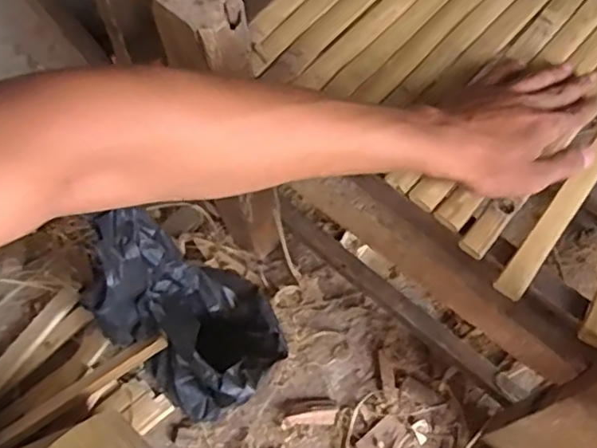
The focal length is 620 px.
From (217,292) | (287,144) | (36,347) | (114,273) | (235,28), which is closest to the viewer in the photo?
(287,144)

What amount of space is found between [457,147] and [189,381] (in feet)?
1.404

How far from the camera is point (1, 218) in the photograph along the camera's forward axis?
0.894 ft

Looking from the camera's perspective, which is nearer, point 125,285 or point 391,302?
point 125,285

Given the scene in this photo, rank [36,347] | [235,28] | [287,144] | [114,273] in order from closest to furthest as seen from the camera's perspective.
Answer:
[287,144] < [235,28] < [114,273] < [36,347]

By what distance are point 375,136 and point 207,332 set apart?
1.217 ft

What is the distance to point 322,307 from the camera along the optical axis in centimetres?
77.7

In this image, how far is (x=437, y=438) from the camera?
2.310 ft

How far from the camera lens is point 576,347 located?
0.448 metres

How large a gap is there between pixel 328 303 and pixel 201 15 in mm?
439

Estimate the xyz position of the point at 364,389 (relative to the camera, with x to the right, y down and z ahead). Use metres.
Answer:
(0.078, 0.195, 0.727)

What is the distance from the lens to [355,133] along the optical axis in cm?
37.4

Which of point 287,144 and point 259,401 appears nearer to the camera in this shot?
point 287,144

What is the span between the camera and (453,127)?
42.3 centimetres

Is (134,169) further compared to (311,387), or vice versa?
(311,387)

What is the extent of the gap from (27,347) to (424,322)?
0.452m

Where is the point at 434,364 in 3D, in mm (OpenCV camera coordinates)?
(160, 166, 722)

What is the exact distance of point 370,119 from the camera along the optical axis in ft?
1.254

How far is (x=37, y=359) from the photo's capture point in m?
0.732

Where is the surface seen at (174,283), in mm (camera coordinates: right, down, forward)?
(-123, 59, 625)

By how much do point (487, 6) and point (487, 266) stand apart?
24.8cm

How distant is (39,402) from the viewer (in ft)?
2.282

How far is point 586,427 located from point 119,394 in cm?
48.7
